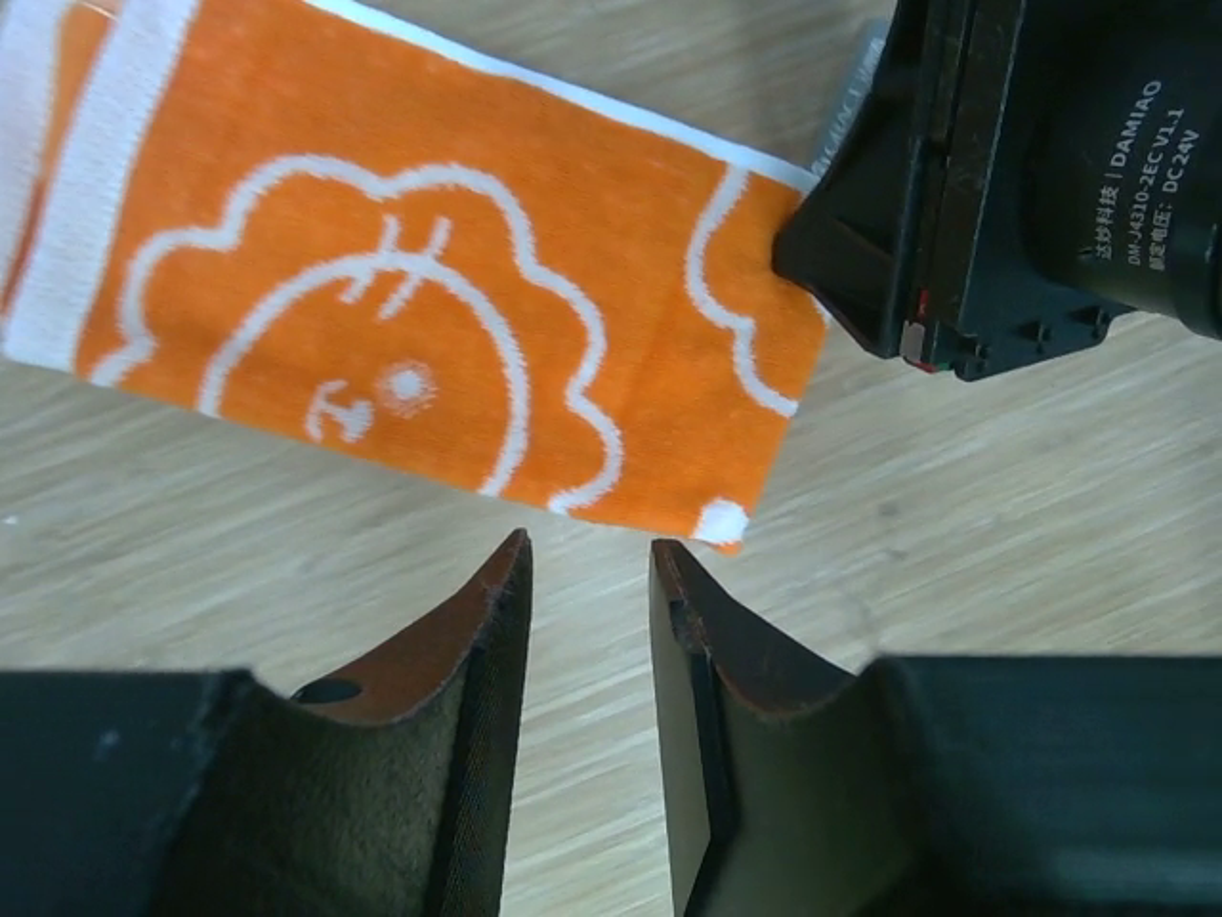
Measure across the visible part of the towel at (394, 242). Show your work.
Physical span ≈ 13.2 cm
Endpoints: (336, 450), (451, 42)
Span in the image = sqrt((451 - 336)^2 + (450 - 42)^2) = 424 px
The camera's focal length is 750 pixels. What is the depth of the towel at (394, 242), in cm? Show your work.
Distance from the camera = focal length * physical span / span in the image = 750 * 13.2 / 424 = 23.3 cm
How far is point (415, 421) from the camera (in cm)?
24.3
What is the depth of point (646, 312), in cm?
24.6
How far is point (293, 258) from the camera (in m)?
0.227
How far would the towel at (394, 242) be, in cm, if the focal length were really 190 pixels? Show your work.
Distance from the camera = focal length * physical span / span in the image = 190 * 13.2 / 424 = 5.9 cm
